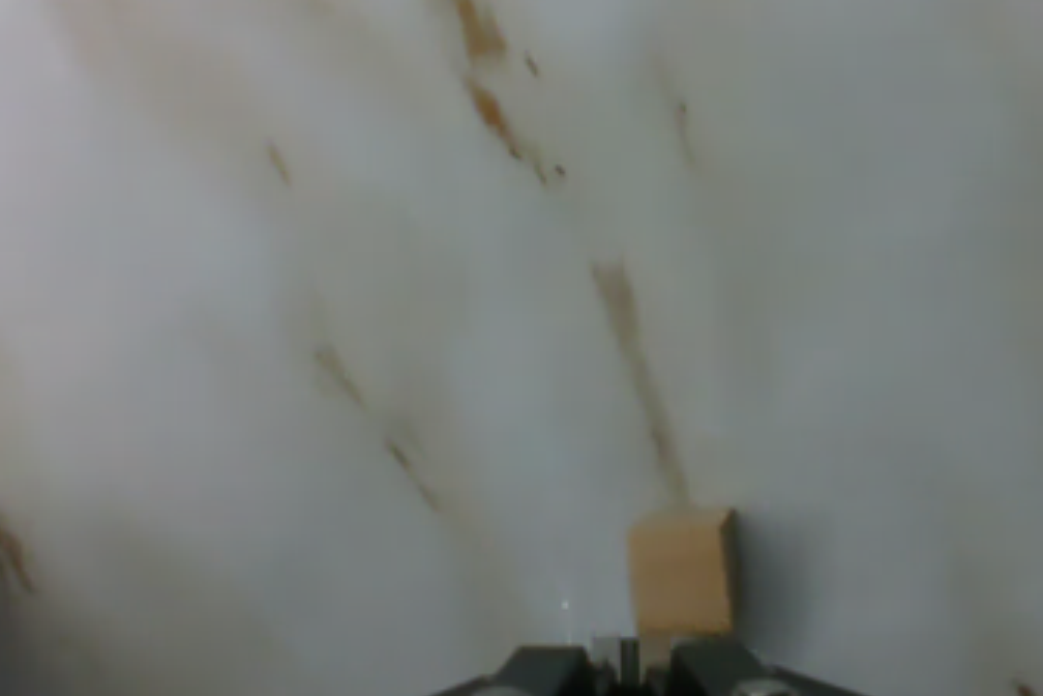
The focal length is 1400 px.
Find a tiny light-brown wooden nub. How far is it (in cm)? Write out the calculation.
Pixel: (684, 539)
Edge pixels: (631, 573), (734, 573)
Apparent span = 734 - 631 = 103 px
Real span ≈ 2.0 cm
Distance from the camera = focal length · real span / apparent span = 1400 · 2.0 / 103 = 27.2 cm
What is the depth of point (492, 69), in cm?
28.9
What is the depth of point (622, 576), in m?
0.28
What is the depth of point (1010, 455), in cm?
27.2
